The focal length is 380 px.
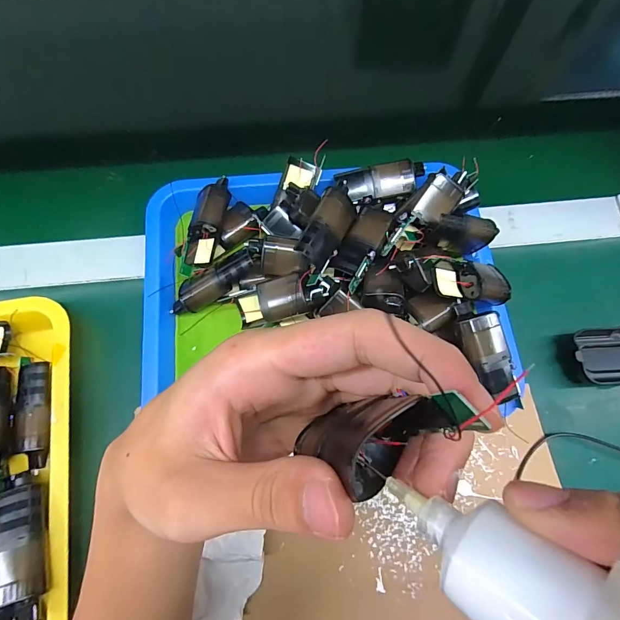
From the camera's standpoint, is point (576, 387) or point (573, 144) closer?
point (576, 387)

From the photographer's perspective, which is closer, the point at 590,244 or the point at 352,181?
the point at 352,181

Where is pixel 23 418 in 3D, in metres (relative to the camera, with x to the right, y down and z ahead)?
(-0.244, 0.092, 0.323)

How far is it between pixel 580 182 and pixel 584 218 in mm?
56

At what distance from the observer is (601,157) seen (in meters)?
0.419

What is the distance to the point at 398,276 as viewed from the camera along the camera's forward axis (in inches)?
13.40

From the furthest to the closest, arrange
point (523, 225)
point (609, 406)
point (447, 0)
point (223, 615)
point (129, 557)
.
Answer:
point (447, 0)
point (523, 225)
point (609, 406)
point (223, 615)
point (129, 557)

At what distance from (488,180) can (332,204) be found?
30.4 centimetres

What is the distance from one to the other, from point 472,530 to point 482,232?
1.033 feet

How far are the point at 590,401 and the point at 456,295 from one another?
0.569 ft

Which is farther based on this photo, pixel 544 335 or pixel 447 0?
pixel 447 0

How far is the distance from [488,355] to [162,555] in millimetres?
273

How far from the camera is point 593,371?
36.2cm

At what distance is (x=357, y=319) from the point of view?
111mm

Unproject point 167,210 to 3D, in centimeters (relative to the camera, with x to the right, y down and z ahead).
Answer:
(-14.1, -9.9, 37.5)

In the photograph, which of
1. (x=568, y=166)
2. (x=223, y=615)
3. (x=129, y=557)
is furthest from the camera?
(x=568, y=166)

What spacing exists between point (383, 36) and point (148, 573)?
95.1cm

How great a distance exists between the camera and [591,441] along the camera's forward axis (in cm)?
34.2

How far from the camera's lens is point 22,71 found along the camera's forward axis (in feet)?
3.025

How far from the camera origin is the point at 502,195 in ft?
1.685

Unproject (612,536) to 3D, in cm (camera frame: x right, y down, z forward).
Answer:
(5.7, 4.3, 7.1)

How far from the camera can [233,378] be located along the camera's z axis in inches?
4.73

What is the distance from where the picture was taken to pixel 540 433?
1.130 feet
